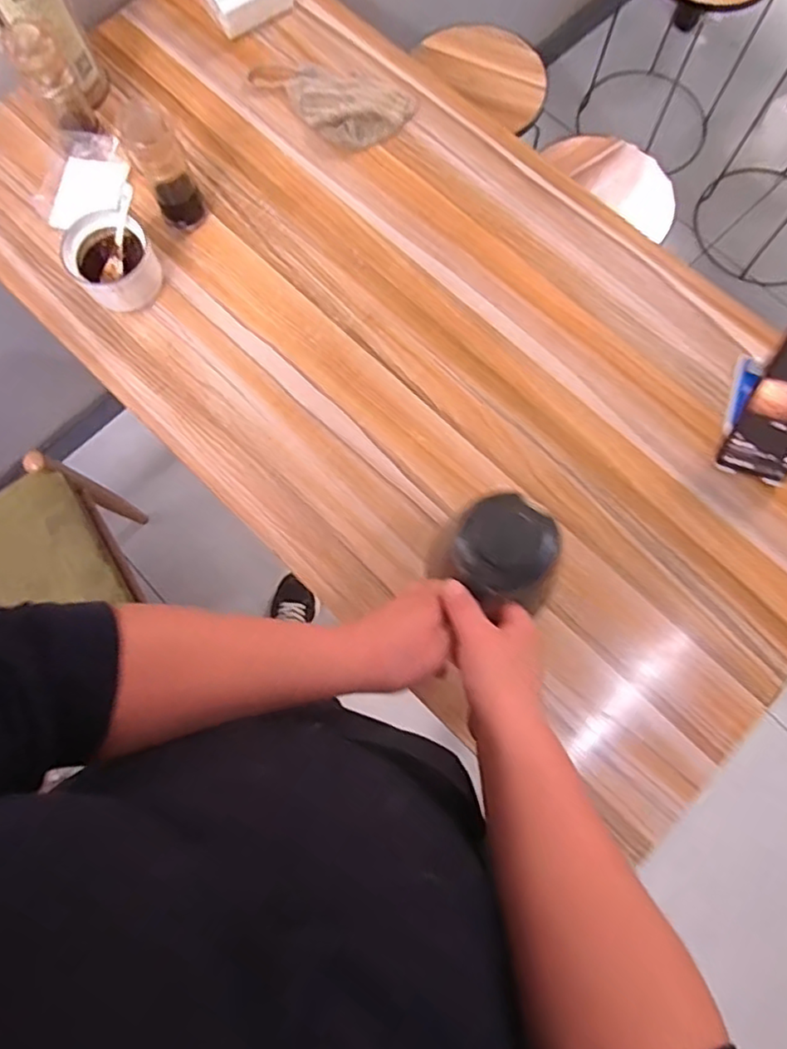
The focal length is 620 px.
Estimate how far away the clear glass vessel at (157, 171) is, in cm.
71.0
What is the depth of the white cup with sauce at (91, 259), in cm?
71.8
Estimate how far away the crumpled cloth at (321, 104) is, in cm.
79.6
